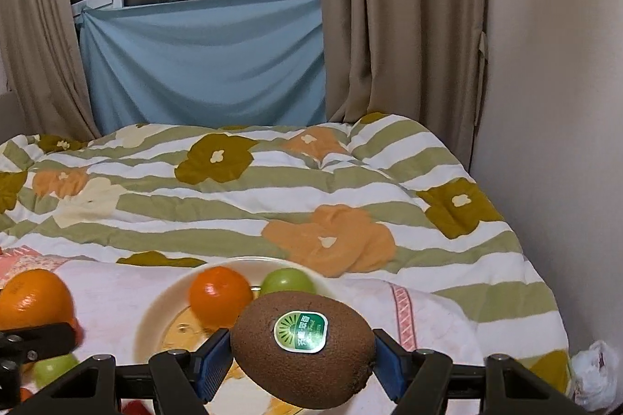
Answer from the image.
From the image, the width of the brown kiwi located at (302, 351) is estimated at 5.5 cm.
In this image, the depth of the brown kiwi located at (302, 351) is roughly 11.5 cm.
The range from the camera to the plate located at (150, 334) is 30.0 cm.
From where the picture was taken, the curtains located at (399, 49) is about 101.0 cm away.
